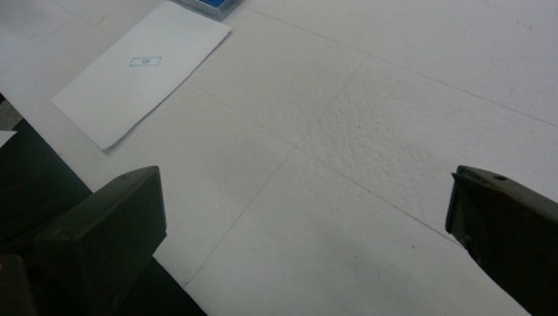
Compared with point (470, 120), is point (499, 244) farther from the camera? No.
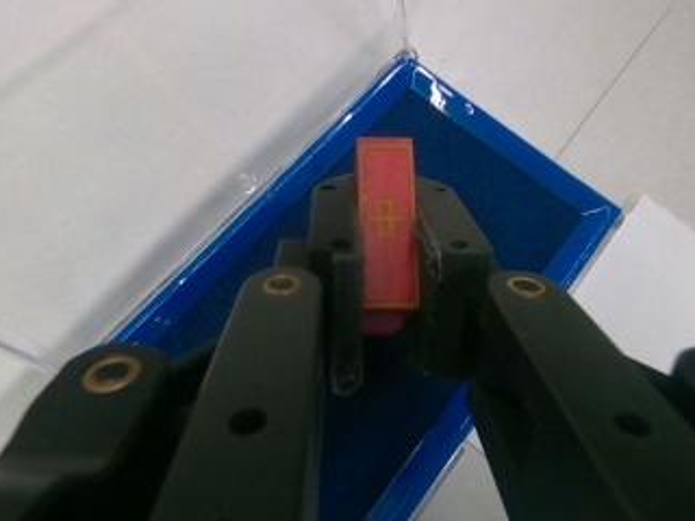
Compared with point (392, 409), is point (64, 22) farther from the camera? Yes.
